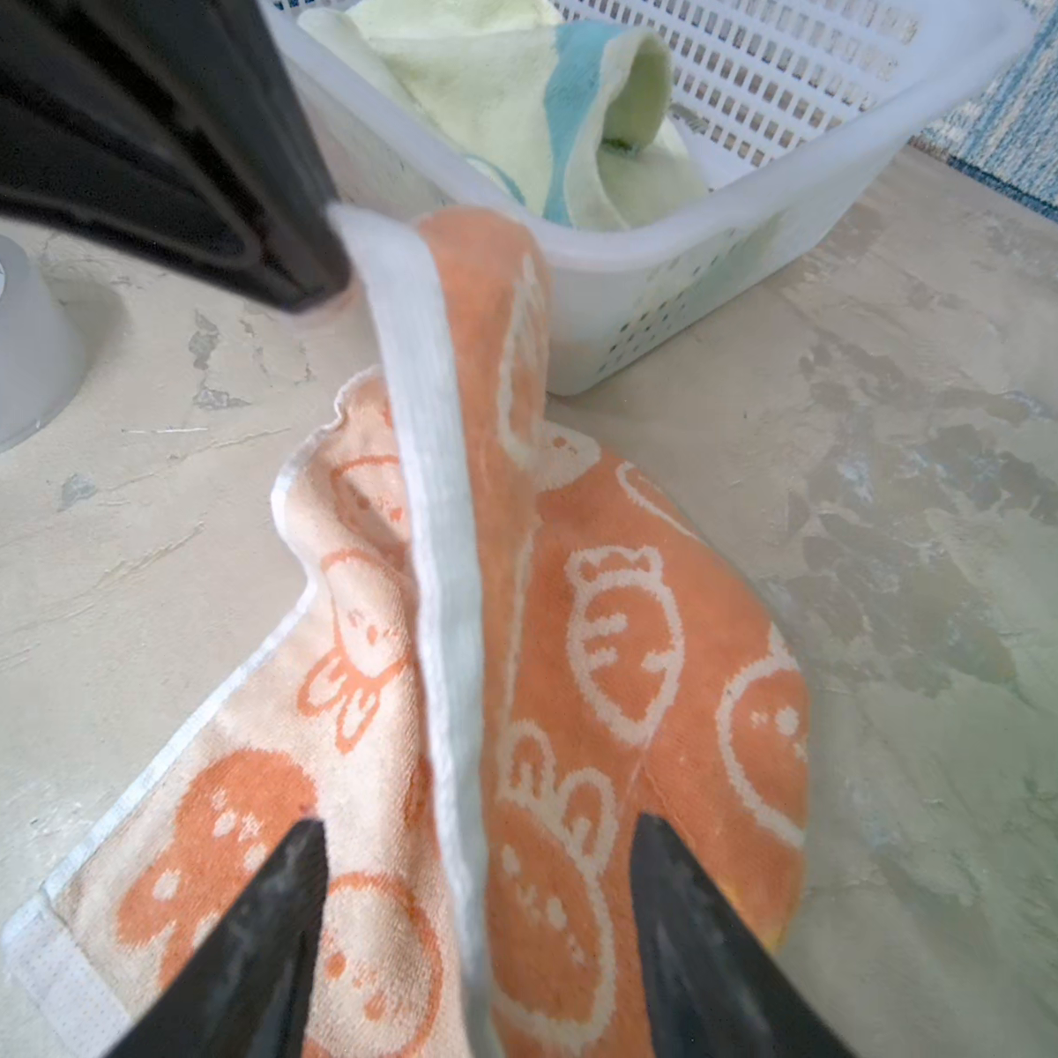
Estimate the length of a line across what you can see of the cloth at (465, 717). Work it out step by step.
True size ~ 18.3 cm
Edges: (278, 629), (799, 876)
Apparent size = sqrt((799 - 278)**2 + (876 - 629)**2) = 577 px
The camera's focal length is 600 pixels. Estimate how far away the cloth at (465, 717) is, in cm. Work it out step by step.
Depth = focal length * true size / apparent size = 600 * 18.3 / 577 = 19.0 cm
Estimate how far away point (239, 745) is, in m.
0.208
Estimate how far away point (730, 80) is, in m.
0.340
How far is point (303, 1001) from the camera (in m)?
0.084
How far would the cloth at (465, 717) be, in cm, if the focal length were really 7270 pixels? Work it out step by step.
Depth = focal length * true size / apparent size = 7270 * 18.3 / 577 = 230.6 cm
